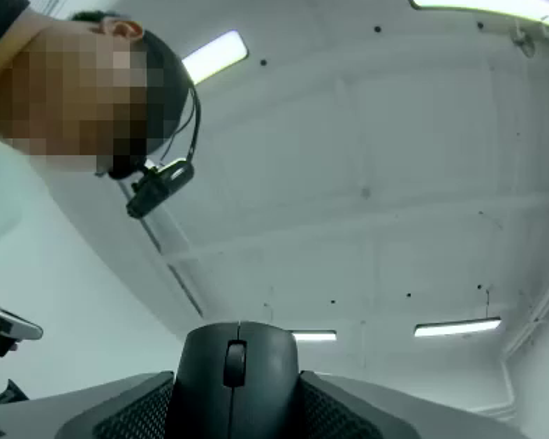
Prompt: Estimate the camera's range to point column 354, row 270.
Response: 2.740 m.

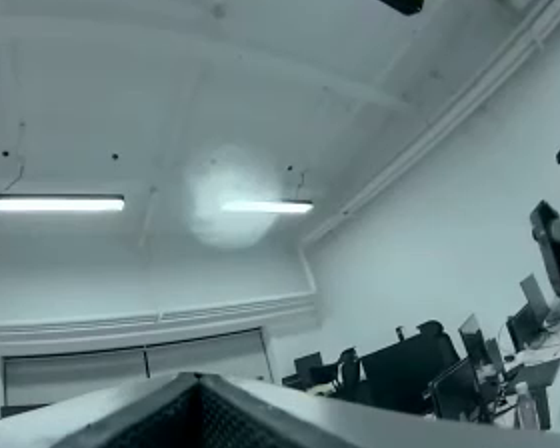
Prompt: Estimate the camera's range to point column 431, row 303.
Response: 3.668 m.

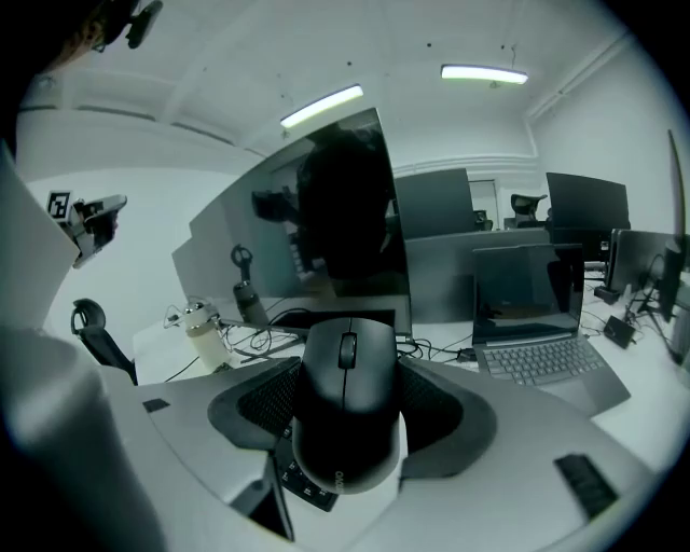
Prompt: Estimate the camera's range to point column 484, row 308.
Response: 0.325 m.

